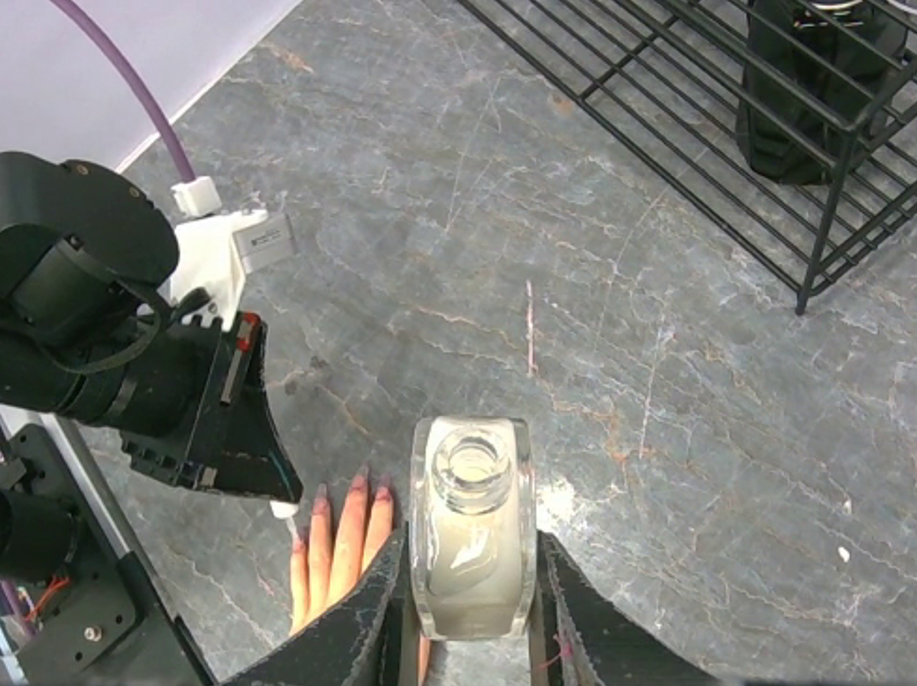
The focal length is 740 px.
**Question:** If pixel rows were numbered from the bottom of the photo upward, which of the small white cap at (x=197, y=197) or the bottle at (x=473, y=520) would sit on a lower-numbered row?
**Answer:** The bottle

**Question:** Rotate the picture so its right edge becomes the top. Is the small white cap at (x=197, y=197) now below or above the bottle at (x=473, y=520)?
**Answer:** Below

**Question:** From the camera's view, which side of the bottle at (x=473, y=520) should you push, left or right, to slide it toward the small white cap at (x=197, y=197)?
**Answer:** Right

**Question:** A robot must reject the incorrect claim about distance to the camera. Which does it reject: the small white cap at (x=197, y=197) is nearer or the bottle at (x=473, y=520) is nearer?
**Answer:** The small white cap is nearer

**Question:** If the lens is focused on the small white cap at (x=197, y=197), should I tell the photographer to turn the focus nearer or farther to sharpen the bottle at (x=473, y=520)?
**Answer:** Nearer

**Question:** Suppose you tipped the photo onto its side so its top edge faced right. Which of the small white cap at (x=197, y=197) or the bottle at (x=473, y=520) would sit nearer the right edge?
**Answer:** The small white cap

